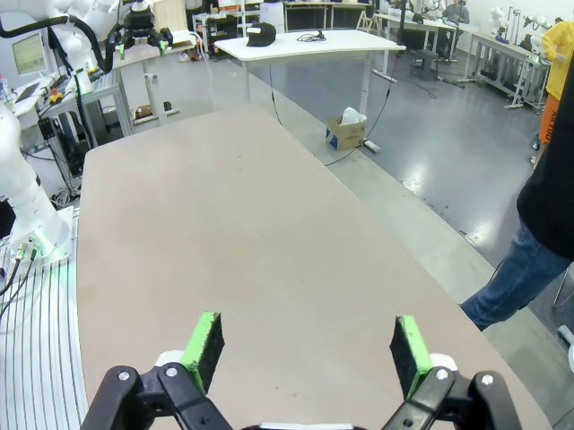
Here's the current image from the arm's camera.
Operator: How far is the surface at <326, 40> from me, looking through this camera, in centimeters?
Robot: 195cm
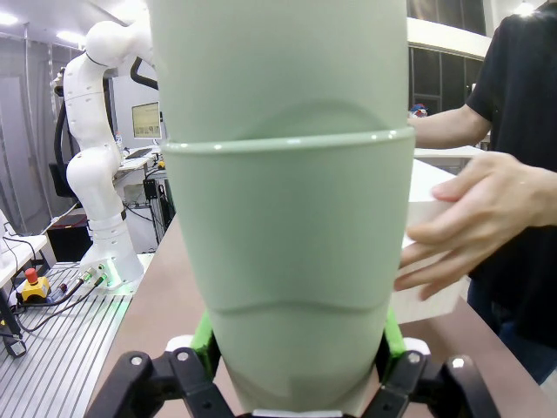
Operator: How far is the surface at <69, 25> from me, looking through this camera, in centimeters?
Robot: 316cm
